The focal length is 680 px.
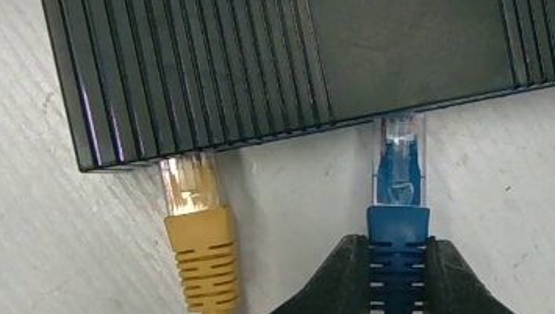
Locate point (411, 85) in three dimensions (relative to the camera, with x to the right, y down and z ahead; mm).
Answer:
(28, -15, 138)

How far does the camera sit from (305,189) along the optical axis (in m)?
0.165

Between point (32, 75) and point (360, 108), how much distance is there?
0.256ft

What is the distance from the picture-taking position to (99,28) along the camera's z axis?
14.1 centimetres

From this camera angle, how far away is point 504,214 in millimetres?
162

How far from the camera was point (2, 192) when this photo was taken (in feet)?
0.554

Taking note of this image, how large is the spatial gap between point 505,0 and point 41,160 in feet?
0.362

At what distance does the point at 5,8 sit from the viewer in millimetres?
168

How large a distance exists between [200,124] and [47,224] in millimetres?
51

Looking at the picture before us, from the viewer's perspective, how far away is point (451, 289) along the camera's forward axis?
0.345 ft

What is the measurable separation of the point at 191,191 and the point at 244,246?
2.3cm

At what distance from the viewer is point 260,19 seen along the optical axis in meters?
0.139

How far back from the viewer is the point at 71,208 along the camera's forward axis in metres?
0.168

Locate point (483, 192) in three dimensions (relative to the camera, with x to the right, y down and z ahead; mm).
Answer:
(51, 9, 162)

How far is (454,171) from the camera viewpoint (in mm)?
163

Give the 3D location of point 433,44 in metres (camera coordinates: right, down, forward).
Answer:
(0.032, -0.023, 0.137)

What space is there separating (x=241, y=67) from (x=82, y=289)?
68 mm

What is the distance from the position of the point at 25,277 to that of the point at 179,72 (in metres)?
0.064
